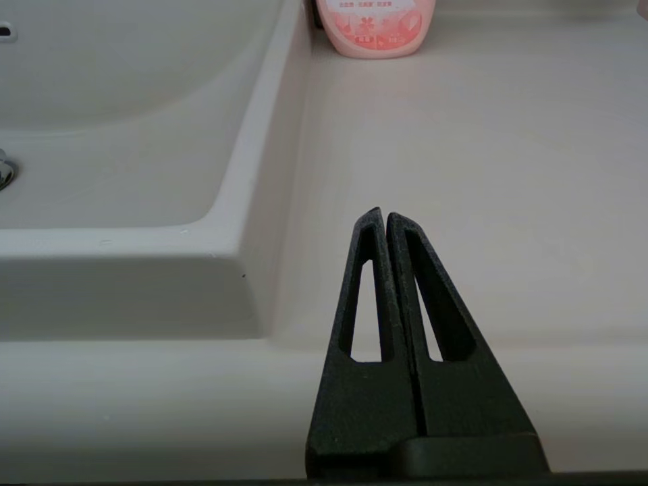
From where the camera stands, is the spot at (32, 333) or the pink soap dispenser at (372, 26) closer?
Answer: the spot at (32, 333)
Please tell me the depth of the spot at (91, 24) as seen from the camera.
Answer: about 413 millimetres
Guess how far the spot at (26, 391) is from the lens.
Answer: about 189 millimetres
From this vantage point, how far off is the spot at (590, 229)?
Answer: about 239 millimetres
